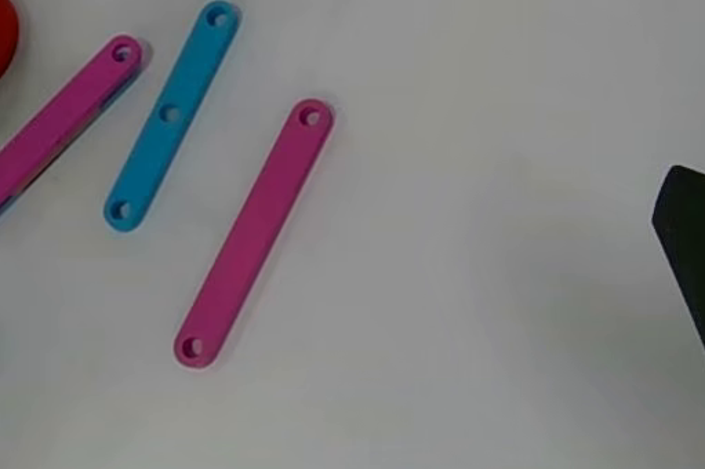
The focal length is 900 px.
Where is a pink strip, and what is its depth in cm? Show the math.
Location: (308, 127)
Opposite edges: (187, 366), (322, 100)
Apparent size = √((322 − 187)² + (366 − 100)²) = 298 px
Actual size ≈ 13.1 cm
Depth = focal length × actual size ÷ apparent size = 900 × 13.1 ÷ 298 = 39.6 cm
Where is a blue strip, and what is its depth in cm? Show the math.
Location: (215, 24)
Opposite edges: (115, 229), (227, 3)
Apparent size = √((227 − 115)² + (229 − 3)²) = 252 px
Actual size ≈ 12.0 cm
Depth = focal length × actual size ÷ apparent size = 900 × 12.0 ÷ 252 = 42.9 cm
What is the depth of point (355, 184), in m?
0.39
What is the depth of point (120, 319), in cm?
40.7
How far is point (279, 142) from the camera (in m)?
0.40
